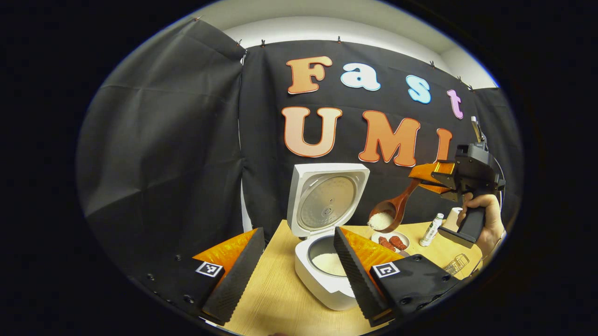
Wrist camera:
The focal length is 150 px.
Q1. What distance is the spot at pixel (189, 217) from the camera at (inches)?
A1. 19.5

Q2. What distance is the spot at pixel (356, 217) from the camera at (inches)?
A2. 29.7

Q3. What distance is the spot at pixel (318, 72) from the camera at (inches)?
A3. 26.5

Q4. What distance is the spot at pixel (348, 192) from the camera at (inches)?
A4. 15.0

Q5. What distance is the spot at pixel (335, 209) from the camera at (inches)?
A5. 15.7

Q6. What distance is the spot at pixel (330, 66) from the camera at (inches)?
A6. 25.7

